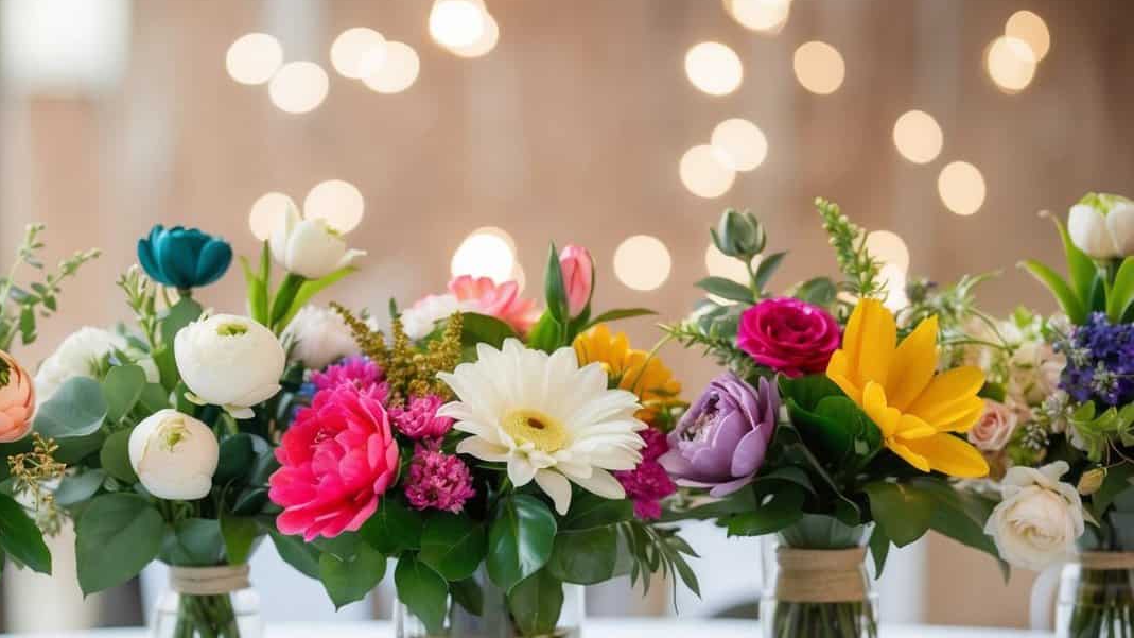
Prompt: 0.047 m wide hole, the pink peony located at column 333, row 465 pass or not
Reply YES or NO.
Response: NO.

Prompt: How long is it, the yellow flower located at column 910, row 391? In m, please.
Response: About 0.11 m.

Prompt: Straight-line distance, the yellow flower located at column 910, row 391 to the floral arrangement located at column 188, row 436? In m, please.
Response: About 0.41 m.

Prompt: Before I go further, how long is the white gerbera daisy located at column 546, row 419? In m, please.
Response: About 0.12 m.

